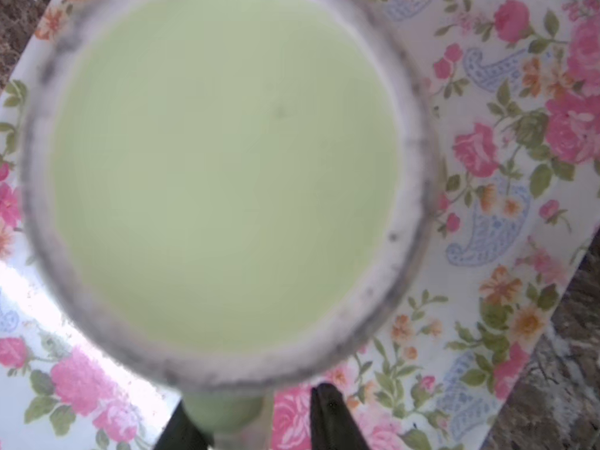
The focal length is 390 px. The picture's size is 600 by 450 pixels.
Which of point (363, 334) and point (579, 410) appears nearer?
point (363, 334)

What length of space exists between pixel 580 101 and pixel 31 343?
239 mm

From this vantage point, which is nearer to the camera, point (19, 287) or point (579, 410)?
point (19, 287)

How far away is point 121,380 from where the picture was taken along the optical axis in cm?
15.9

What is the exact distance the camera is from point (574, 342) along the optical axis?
0.583 ft

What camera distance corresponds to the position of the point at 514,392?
0.583 feet

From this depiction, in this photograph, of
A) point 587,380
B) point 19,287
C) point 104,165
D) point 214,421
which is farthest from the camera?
point 587,380

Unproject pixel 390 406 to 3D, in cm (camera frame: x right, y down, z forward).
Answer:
(3.5, 6.6, 17.0)

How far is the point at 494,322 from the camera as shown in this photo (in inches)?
6.61

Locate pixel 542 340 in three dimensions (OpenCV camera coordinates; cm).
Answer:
(9.7, 4.2, 17.7)

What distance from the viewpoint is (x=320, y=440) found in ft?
0.267

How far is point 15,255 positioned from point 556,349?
22.3 centimetres

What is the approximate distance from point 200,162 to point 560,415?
0.629ft

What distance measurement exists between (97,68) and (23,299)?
145 mm

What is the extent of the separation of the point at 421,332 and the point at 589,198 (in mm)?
78

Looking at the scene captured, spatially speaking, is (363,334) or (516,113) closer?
(363,334)

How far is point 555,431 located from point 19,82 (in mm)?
247

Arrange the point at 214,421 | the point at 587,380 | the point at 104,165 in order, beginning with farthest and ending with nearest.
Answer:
the point at 587,380 > the point at 214,421 > the point at 104,165

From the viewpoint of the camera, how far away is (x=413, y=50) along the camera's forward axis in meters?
0.157

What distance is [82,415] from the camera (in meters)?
0.159

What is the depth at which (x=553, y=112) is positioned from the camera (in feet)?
0.541

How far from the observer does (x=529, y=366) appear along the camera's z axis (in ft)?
0.581

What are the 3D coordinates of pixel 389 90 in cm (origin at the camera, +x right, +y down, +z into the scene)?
(1.1, -1.6, 5.1)
